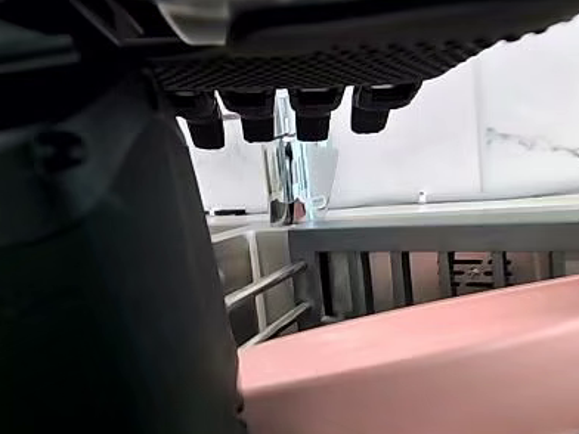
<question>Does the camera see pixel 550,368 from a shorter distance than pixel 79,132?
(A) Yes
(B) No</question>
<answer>(B)</answer>
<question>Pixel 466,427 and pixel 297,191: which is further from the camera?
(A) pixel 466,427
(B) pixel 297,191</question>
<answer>(B)</answer>
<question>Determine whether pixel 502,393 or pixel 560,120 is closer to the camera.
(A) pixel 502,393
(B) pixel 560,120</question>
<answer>(A)</answer>
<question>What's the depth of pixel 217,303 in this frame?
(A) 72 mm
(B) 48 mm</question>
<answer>(A)</answer>
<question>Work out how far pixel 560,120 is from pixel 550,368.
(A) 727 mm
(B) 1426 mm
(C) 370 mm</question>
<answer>(C)</answer>
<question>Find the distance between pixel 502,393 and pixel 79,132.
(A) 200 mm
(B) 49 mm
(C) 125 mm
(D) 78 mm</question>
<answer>(D)</answer>
